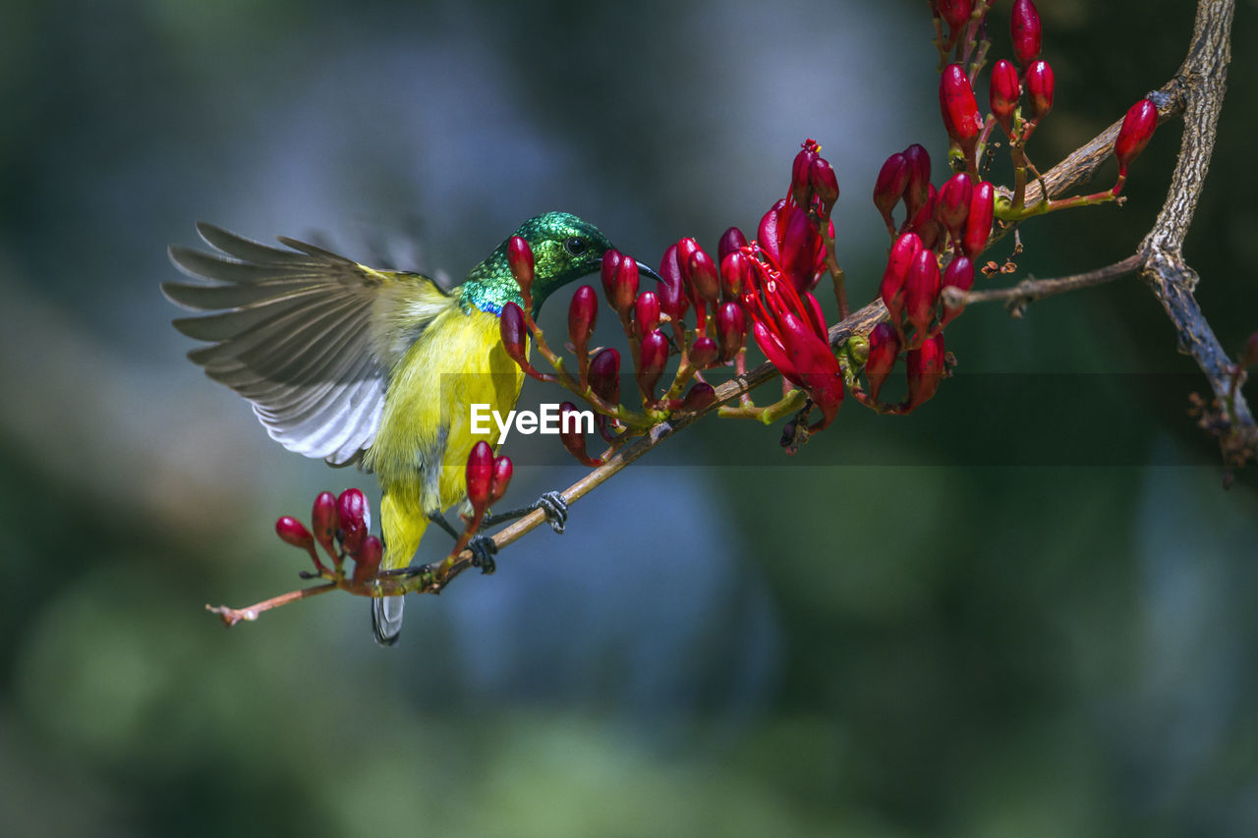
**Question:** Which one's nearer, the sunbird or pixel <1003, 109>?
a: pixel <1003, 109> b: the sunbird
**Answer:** a

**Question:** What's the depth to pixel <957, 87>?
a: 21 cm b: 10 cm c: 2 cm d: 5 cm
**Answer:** a

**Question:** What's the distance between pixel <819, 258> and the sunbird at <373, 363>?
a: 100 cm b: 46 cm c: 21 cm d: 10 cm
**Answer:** d

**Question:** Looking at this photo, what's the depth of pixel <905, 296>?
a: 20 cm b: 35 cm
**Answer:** a

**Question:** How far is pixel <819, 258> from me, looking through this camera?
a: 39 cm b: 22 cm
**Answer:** b

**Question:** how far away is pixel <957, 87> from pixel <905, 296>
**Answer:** 3 cm

